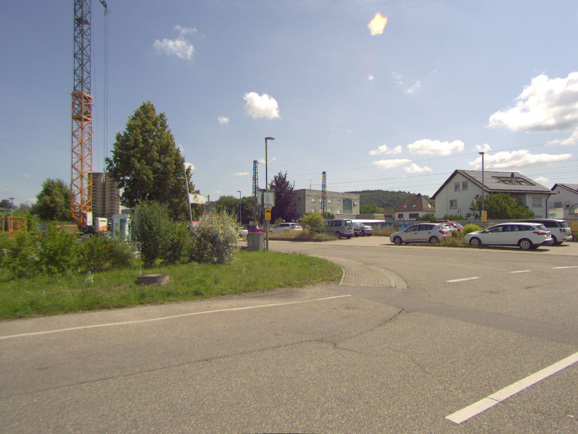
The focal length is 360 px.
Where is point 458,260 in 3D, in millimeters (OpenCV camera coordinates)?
(7187, 1789, 15170)

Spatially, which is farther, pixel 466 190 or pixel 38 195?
pixel 466 190

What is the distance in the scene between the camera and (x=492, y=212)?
47861 mm

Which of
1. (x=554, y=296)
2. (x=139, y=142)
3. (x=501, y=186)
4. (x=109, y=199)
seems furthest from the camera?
(x=501, y=186)

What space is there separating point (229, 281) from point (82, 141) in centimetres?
3308

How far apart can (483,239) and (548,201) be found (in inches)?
2301

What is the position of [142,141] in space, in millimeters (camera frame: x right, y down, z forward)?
(-11574, -5683, 27962)

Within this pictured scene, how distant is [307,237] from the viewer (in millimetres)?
32747

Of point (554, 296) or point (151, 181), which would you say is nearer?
point (554, 296)

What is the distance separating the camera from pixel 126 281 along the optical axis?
28.7ft

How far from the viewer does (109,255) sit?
40.2ft

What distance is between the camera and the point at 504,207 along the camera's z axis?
47307mm

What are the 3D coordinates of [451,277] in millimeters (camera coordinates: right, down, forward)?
(4796, 1732, 10556)

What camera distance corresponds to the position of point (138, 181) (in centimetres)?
2775

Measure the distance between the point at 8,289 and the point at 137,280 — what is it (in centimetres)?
276

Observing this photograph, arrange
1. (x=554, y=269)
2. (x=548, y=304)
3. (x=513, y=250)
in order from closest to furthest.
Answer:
(x=548, y=304)
(x=554, y=269)
(x=513, y=250)

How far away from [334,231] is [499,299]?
25.7m

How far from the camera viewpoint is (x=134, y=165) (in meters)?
29.3

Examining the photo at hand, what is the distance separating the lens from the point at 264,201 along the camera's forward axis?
798 inches

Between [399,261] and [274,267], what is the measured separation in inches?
232

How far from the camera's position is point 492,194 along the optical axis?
49.3 meters

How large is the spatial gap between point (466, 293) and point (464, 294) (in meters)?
0.37

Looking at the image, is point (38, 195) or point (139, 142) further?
point (38, 195)
